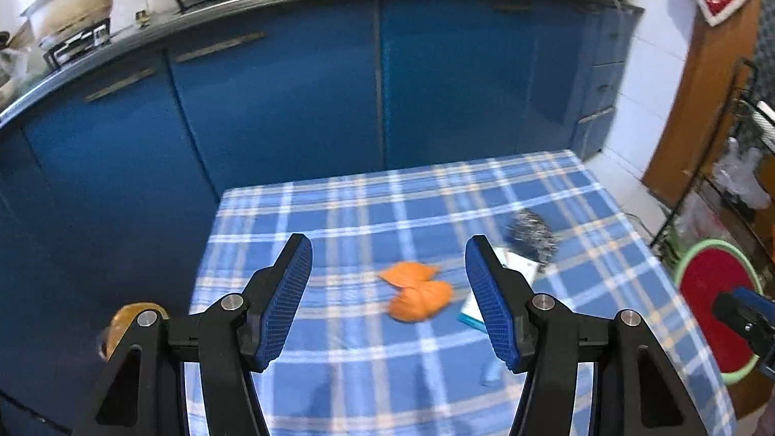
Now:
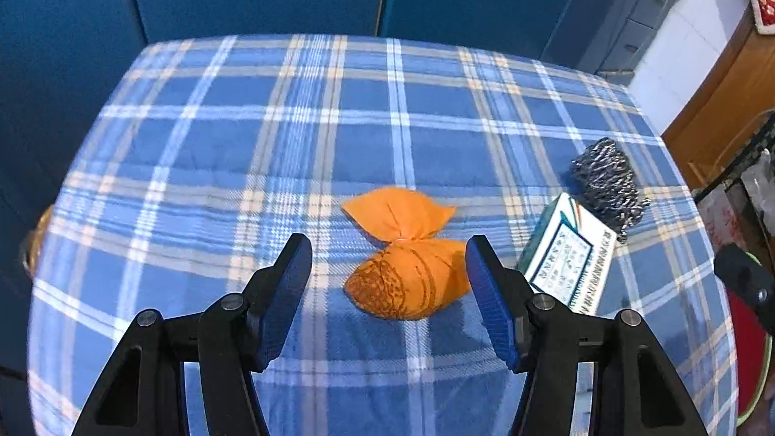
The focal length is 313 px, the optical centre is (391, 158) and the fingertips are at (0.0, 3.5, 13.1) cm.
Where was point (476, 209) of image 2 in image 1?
[451, 265]
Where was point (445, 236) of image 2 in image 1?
[437, 280]
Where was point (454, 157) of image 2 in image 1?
[437, 240]
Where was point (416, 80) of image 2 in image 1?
[410, 198]
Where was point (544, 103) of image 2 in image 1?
[496, 190]
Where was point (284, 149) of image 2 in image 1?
[342, 251]
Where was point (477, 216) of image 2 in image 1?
[452, 269]
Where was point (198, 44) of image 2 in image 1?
[267, 189]
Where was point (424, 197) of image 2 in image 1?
[422, 264]
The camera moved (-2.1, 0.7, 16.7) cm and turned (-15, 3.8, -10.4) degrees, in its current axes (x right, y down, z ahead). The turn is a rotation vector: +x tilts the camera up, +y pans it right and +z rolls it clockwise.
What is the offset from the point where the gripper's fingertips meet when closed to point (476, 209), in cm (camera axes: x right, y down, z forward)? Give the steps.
Match in image 1: (451, 265)
Lens distortion: small
Without the rotation = (451, 265) rotated by (15, -3.8, 10.4) degrees = (415, 186)
Parallax in x = 415 - 476 = -61 px
Pixels from centre = 415 - 391 = 24 px
Depth = (focal length * move right - pixels from centre * move ahead) / parallax = (313 * (-2.1) - 24 * 16.7) / (-61) = (-657.3 - 400.8) / (-61) = -1058.1 / (-61) = 17.3 cm
Right of the camera: about 4.9 cm
Down from the camera: about 2.9 cm
Offset = (right, down, depth) - fingertips = (4.9, 2.9, 17.3) - (0.0, 3.5, 13.1) = (4.9, -0.6, 4.2) cm
If I closed now, would that point be between the fingertips? no
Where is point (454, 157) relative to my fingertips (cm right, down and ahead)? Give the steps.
Match in image 1: (437, 240)
Lens distortion: small
Without the rotation = (437, 240) rotated by (15, -3.8, 10.4) degrees = (407, 161)
Parallax in x = 407 - 454 = -47 px
Pixels from centre = 407 - 391 = 16 px
Depth = (focal length * move right - pixels from centre * move ahead) / parallax = (313 * (-2.1) - 16 * 16.7) / (-47) = (-657.3 - 267.2) / (-47) = -924.5 / (-47) = 19.7 cm
Right of the camera = (x - centre x) * depth / focal length = (454 - 391) * 19.7 / 313 = 4.0 cm
Down from the camera = (y - centre y) * depth / focal length = (157 - 158) * 19.7 / 313 = -0.1 cm
Offset = (right, down, depth) - fingertips = (4.0, -0.1, 19.7) - (0.0, 3.5, 13.1) = (4.0, -3.6, 6.6) cm
If I closed now, would that point be between the fingertips? no
